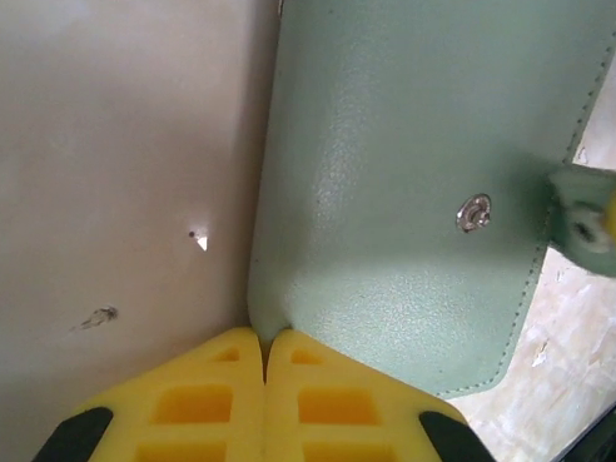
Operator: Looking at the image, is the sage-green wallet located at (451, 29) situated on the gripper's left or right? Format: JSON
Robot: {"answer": "right"}
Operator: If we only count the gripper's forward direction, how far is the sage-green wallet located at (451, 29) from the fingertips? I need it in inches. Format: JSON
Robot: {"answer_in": 0.4}
